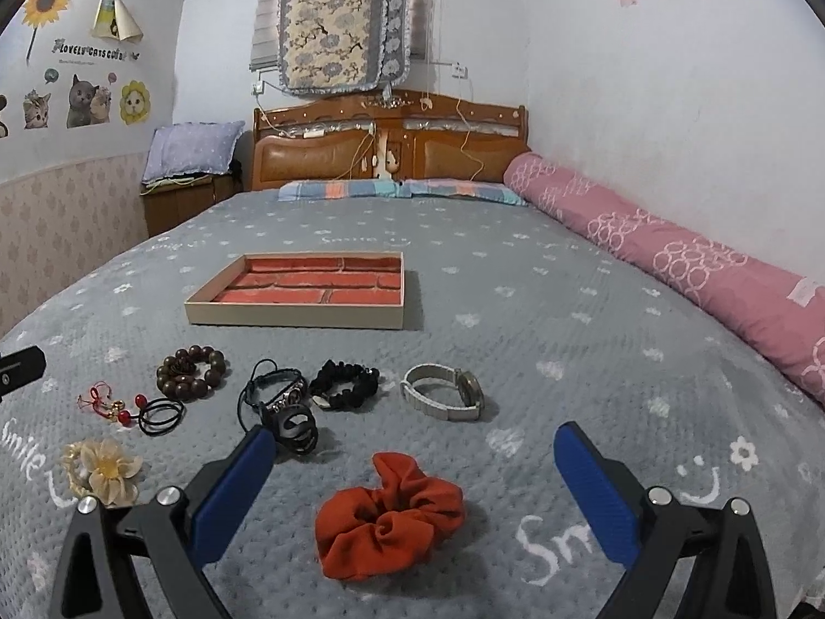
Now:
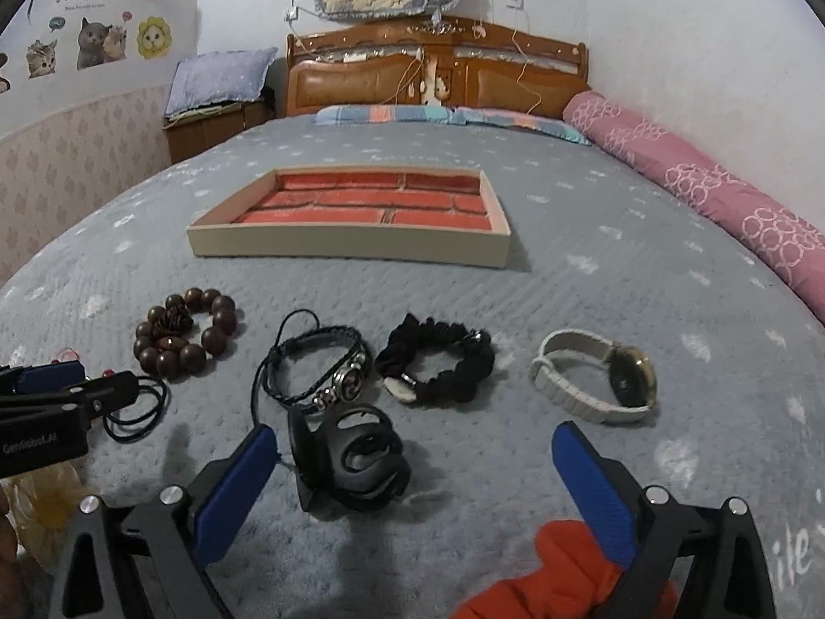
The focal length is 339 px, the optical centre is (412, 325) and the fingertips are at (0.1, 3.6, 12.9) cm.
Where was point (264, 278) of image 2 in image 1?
[242, 340]
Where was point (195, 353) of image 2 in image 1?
[201, 385]
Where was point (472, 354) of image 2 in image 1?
[364, 381]
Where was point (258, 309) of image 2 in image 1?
[239, 360]
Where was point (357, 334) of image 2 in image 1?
[299, 373]
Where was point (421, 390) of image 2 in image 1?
[332, 401]
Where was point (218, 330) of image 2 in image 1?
[215, 371]
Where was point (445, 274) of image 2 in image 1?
[360, 335]
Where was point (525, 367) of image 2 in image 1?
[401, 389]
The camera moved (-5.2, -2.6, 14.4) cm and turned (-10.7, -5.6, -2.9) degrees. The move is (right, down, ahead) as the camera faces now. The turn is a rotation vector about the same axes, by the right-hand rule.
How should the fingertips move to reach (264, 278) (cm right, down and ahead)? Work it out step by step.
Match in image 1: (242, 340)
Lens distortion: too large to triangulate
Estimated depth ~ 28.2 cm
Right of the camera ~ -13.3 cm
Down from the camera ~ -4.2 cm
From the fingertips = (right, down, depth) - fingertips = (-13.3, -4.2, 28.2) - (0.1, 3.6, 12.9) = (-13.4, -7.8, 15.3) cm
Would closing now pinch that exact spot? no
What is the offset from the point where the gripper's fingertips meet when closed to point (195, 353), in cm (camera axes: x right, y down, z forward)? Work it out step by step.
Match in image 1: (201, 385)
Lens distortion: too large to triangulate
Estimated depth ~ 19.1 cm
Right of the camera ~ -14.5 cm
Down from the camera ~ 1.9 cm
From the fingertips = (right, down, depth) - fingertips = (-14.5, 1.9, 19.1) - (0.1, 3.6, 12.9) = (-14.6, -1.7, 6.2) cm
Would closing now pinch that exact spot? no
